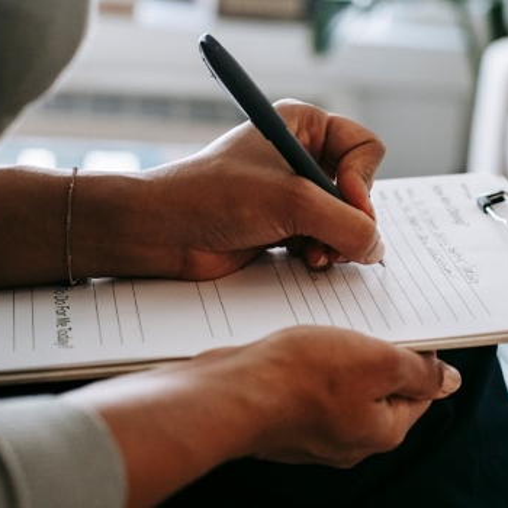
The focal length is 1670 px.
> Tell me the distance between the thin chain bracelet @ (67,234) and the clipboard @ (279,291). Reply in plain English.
As the crow flies, the thin chain bracelet @ (67,234) to the clipboard @ (279,291) is 11.4 cm.
